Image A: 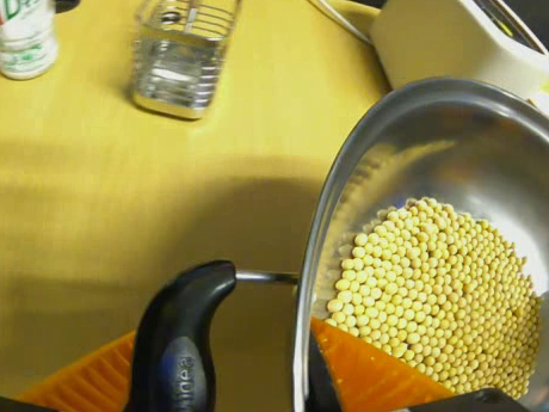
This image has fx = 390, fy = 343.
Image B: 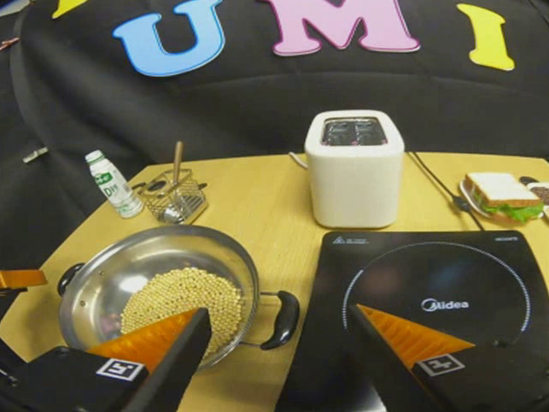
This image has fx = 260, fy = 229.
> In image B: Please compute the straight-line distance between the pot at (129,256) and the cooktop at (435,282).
39.9 cm
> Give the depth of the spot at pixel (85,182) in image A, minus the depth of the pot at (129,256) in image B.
-6.4 cm
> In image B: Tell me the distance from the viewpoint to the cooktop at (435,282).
21.6 cm
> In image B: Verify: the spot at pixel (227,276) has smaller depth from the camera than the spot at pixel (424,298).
nope
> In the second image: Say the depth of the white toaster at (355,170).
29.3 cm
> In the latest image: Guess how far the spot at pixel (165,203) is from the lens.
42.6 cm
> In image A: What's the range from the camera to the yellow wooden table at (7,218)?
22.8 cm
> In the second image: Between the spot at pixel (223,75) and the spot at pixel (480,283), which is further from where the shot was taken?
the spot at pixel (223,75)
